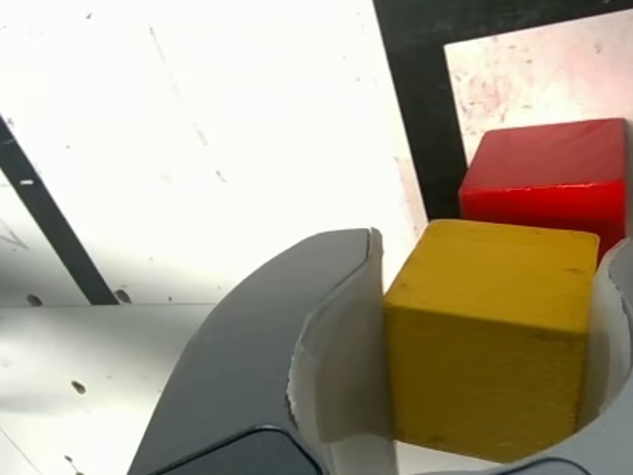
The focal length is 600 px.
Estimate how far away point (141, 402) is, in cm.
34.7
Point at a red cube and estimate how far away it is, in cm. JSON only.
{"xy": [544, 175], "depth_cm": 15.1}
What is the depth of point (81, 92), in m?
0.224
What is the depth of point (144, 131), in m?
0.226
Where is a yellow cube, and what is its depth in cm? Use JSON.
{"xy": [503, 406], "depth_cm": 11.6}
